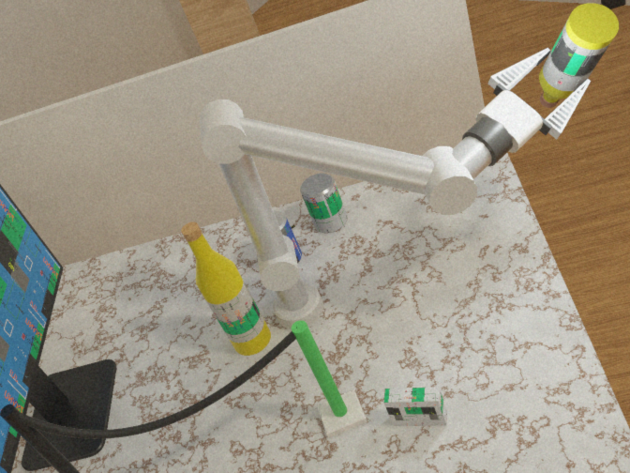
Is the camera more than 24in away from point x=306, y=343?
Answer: yes
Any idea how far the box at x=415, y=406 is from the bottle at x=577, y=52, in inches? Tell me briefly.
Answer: Straight-line distance, the box at x=415, y=406 to the bottle at x=577, y=52: 22.7in.
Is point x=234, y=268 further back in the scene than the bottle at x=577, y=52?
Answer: yes
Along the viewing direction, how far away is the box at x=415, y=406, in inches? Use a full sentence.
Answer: In camera coordinates, the box at x=415, y=406 has a depth of 44.7in.
